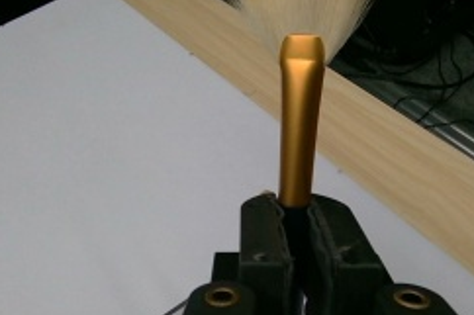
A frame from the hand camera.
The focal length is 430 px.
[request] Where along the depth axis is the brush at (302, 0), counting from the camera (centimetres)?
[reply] 8.5 cm.
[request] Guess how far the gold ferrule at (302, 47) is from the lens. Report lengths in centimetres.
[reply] I'd say 8.4 cm.
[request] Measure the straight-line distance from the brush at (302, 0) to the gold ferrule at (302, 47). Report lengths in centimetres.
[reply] Close to 1.0 cm.
